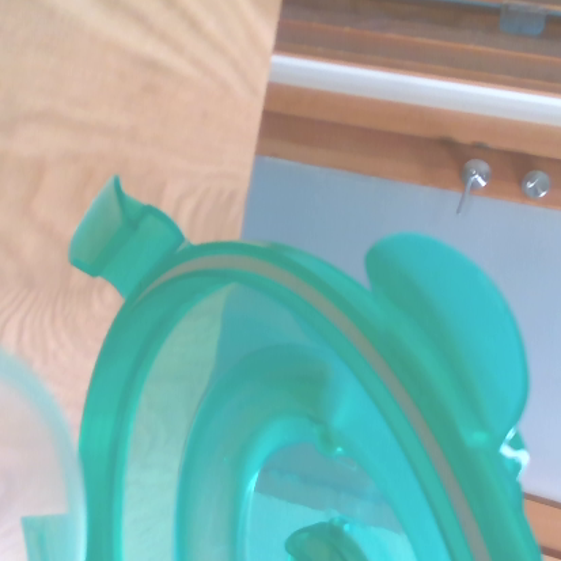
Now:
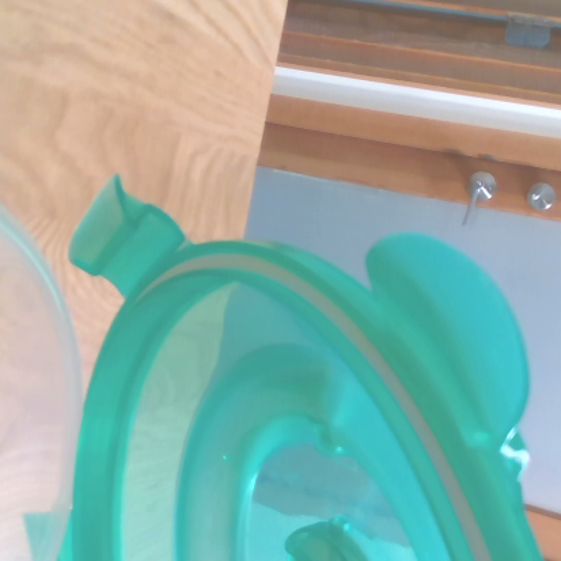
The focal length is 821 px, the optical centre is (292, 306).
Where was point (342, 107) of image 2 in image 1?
[335, 95]
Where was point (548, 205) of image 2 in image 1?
[542, 193]
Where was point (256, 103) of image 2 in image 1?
[245, 136]
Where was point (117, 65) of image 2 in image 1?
[97, 122]
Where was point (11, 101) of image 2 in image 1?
out of view
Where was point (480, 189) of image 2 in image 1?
[474, 177]
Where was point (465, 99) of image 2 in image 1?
[458, 87]
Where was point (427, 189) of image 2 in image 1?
[420, 177]
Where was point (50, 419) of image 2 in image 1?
[33, 489]
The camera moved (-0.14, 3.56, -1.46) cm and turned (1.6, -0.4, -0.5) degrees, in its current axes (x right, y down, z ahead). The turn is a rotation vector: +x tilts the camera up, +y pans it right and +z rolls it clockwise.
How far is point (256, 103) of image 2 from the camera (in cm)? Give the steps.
Match in image 1: (245, 136)
Lens distortion: small
Corrected for the turn = (245, 136) rotated by (-1.6, 0.4, 0.5) degrees = (252, 159)
Parallax in y = 159 - 103 = 56 px
Pixels from centre = 159 - 306 = -147 px
Depth = (focal length × move down - pixels from centre × move ahead) / parallax = (821 × 3.56 - (-147) × (-1.46)) / 56 = (2922.76 - 214.62) / 56 = 2708.14 / 56 = 48.4 cm
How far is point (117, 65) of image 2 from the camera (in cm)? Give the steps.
Match in image 1: (97, 122)
Lens distortion: small
Corrected for the turn = (97, 122) rotated by (-1.6, 0.4, 0.5) degrees = (106, 145)
Parallax in y = 145 - 65 = 80 px
Pixels from centre = 145 - 306 = -161 px
Depth = (focal length × move down - pixels from centre × move ahead) / parallax = (821 × 3.56 - (-161) × (-1.46)) / 80 = (2922.76 - 235.06) / 80 = 2687.7 / 80 = 33.6 cm
